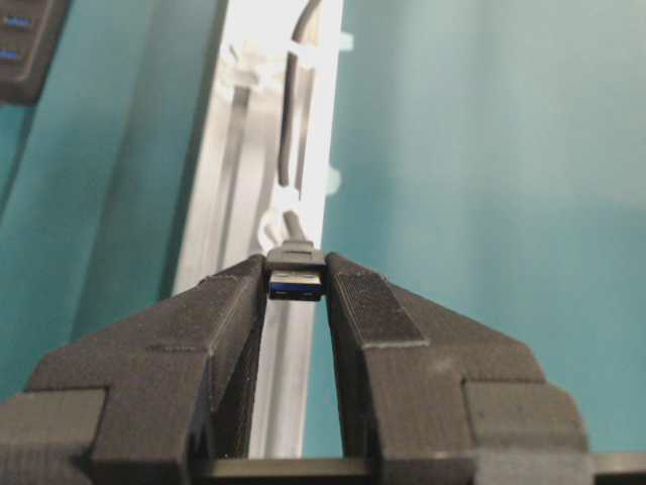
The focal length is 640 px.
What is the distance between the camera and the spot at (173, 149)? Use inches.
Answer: 12.8
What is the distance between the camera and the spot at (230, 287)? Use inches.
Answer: 4.7
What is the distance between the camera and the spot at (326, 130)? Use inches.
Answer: 12.5
